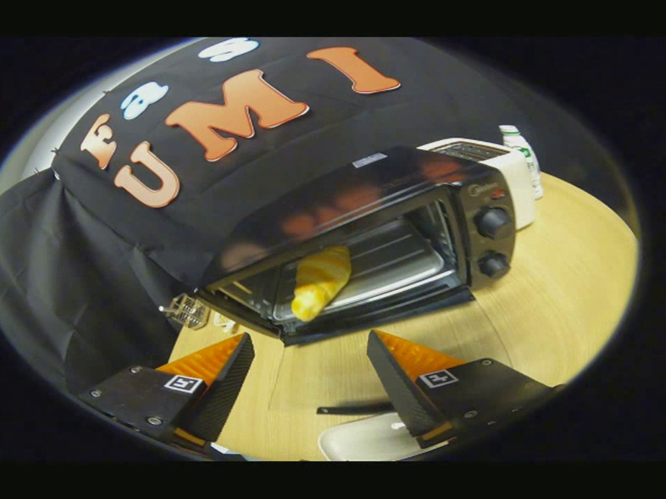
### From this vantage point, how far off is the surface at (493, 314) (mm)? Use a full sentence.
Looking through the camera, the surface at (493, 314) is about 216 mm away.

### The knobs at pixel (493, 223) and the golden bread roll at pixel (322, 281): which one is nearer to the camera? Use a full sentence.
Looking at the knobs at pixel (493, 223) and the golden bread roll at pixel (322, 281), the camera sits closer to the knobs.

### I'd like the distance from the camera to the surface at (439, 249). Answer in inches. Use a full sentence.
In camera coordinates, the surface at (439, 249) has a depth of 10.0 in.

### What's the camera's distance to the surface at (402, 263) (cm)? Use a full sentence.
The camera is separated from the surface at (402, 263) by 27.8 cm.

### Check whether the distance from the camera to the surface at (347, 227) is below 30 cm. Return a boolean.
true

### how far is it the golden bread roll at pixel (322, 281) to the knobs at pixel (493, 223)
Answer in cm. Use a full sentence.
The distance of the golden bread roll at pixel (322, 281) from the knobs at pixel (493, 223) is about 20.4 cm.

